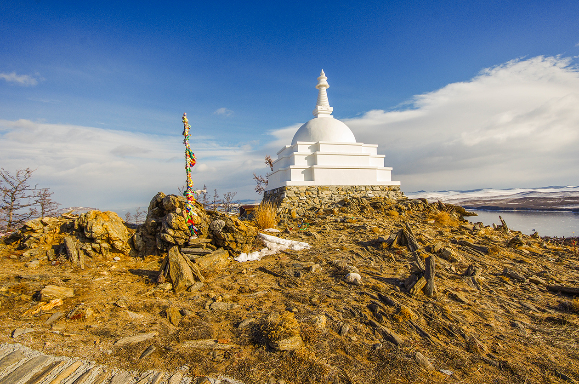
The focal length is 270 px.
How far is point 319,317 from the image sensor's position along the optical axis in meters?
4.17

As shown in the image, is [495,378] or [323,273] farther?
[323,273]

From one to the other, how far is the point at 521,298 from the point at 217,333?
5947mm

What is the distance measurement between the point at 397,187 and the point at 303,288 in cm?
1255

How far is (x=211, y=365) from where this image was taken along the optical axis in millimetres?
3215

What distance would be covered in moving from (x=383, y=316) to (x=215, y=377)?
2694 millimetres

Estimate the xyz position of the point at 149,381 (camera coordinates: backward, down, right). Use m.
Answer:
(-2.95, 2.06, -1.53)

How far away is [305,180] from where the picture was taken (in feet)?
50.0

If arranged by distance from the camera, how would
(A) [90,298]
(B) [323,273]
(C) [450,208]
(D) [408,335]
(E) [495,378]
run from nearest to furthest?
(E) [495,378] → (D) [408,335] → (A) [90,298] → (B) [323,273] → (C) [450,208]

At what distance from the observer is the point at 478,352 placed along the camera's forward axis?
3.66 m

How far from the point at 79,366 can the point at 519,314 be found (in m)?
6.72

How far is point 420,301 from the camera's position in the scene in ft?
16.2

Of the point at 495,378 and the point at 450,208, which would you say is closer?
the point at 495,378

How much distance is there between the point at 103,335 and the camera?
3727 millimetres

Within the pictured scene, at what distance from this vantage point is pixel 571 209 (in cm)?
3806

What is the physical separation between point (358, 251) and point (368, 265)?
95cm

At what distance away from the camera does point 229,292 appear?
17.3ft

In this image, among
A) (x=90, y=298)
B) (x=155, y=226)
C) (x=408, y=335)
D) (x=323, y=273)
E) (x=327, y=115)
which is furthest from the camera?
(x=327, y=115)

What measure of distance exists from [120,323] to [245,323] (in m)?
1.87

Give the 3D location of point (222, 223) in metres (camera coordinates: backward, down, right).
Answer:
(-7.55, 0.88, -1.87)

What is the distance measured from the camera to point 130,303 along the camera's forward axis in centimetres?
470

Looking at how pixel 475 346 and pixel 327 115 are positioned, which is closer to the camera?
pixel 475 346

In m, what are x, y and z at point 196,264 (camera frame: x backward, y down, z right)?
(-6.39, 1.71, -2.19)
